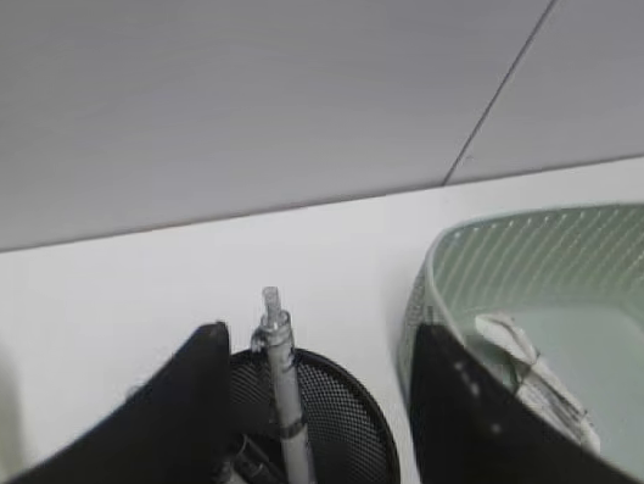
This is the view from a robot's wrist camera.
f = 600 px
Question: Not the pixel distance, the real one: how far is point (x=431, y=345) from the waste paper at (x=533, y=378) (centimetres)? Answer in JSON.
Answer: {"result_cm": 24.9}

Question: Which object has the greater depth, the waste paper at (x=533, y=378) or the pale pen at (x=286, y=412)? Answer in JSON.
Answer: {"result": "waste paper"}

Question: please estimate depth for point (x=212, y=226)
(Unit: centimetres) Answer in JSON.
Answer: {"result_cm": 36.5}

Question: Point (x=323, y=482) nearer to the lens than point (x=29, y=238)? Answer in JSON.
Answer: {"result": true}

Question: Can you measure point (x=312, y=182) to the pale pen at (x=286, y=412) (centimetres)? Answer in JSON.
Answer: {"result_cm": 18.6}

Question: Which one is less deep in the scene, point (x=312, y=182) or point (x=431, y=345)? Answer in JSON.
Answer: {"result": "point (x=431, y=345)"}

Question: Find the distance between point (x=564, y=252) and the camera. (Unit: centimetres) Answer in JSON.
Answer: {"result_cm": 34.7}

